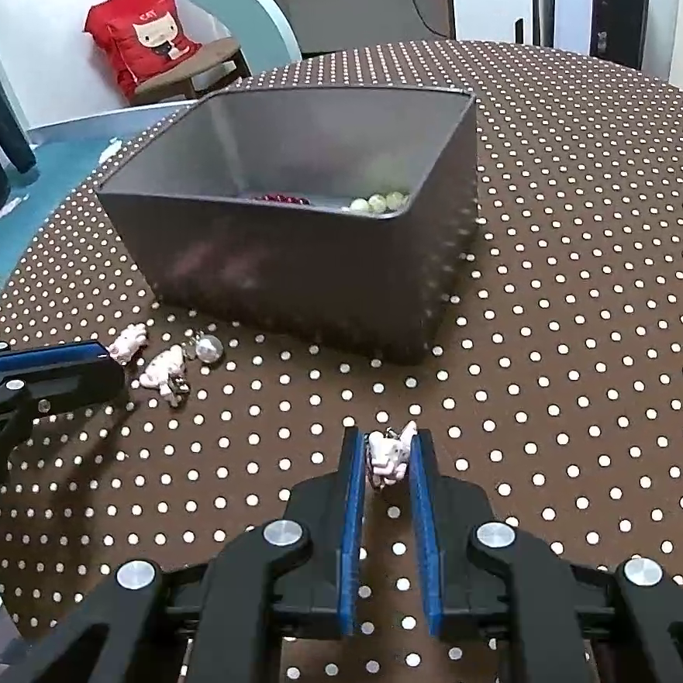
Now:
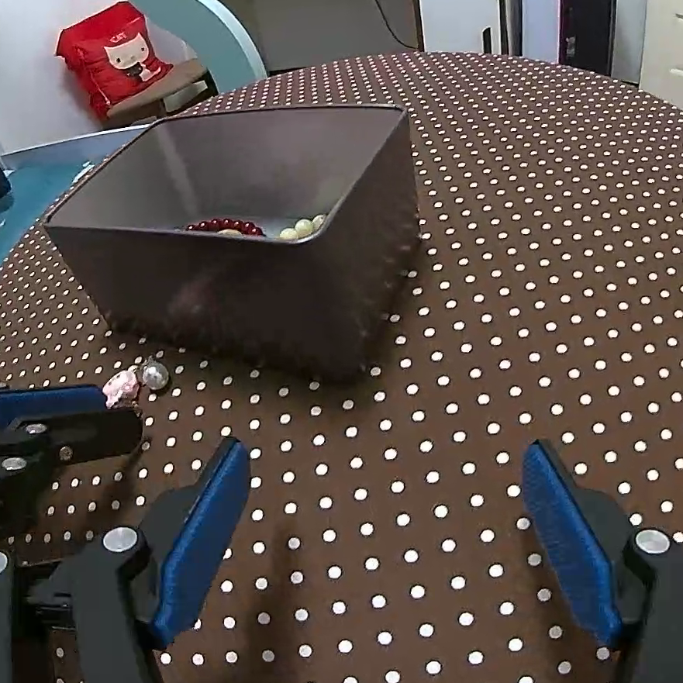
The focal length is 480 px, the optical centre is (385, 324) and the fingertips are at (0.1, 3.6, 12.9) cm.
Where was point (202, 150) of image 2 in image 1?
[257, 125]
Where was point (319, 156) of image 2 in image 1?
[377, 137]
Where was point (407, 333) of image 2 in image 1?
[467, 315]
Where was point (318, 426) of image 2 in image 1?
[381, 403]
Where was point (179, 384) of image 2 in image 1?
[234, 358]
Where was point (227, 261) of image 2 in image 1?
[293, 235]
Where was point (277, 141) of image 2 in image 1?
[336, 120]
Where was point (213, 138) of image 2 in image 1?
[270, 113]
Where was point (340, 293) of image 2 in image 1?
[414, 273]
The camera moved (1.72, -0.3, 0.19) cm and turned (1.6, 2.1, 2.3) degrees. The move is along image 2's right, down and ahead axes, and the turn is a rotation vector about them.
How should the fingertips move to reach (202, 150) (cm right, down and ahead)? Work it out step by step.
Match in image 1: (257, 125)
Lens distortion: too large to triangulate
Estimated depth ≈ 22.9 cm
Right of the camera ≈ -9.7 cm
Down from the camera ≈ -9.2 cm
From the fingertips = (right, down, depth) − fingertips = (-9.7, -9.2, 22.9) − (0.1, 3.6, 12.9) = (-9.8, -12.8, 10.0) cm
Between the fingers? no
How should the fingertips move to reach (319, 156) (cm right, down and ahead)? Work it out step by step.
Match in image 1: (377, 137)
Lens distortion: too large to triangulate
Estimated depth ≈ 21.2 cm
Right of the camera ≈ -3.1 cm
Down from the camera ≈ -7.8 cm
From the fingertips = (right, down, depth) − fingertips = (-3.1, -7.8, 21.2) − (0.1, 3.6, 12.9) = (-3.2, -11.4, 8.3) cm
Between the fingers? no
